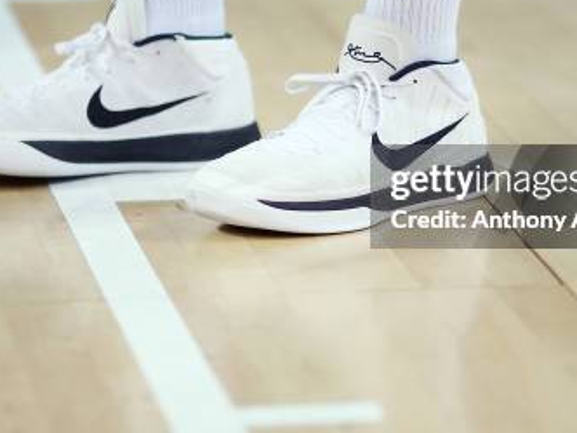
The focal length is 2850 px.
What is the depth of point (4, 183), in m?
2.490
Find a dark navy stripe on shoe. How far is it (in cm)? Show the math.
Position in the image: (150, 146)
Edge pixels: (25, 143), (258, 138)
Apparent span = √((258 − 25)² + (143 − 138)²) = 233 px
Physical span ≈ 20.6 cm
Depth = focal length × physical span / apparent span = 2850 × 20.6 / 233 = 252.0 cm
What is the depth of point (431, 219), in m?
2.390
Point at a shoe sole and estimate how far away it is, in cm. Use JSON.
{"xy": [70, 150], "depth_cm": 248.0}
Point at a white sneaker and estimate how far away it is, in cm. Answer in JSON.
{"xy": [105, 106], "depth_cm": 249.2}
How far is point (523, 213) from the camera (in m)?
2.396
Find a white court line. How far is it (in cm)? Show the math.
Position in the image: (311, 414)
Edge pixels: (242, 416), (381, 413)
Apparent span = √((381 − 242)² + (416 − 413)²) = 139 px
Physical span ≈ 9.9 cm
Depth = focal length × physical span / apparent span = 2850 × 9.9 / 139 = 203.0 cm
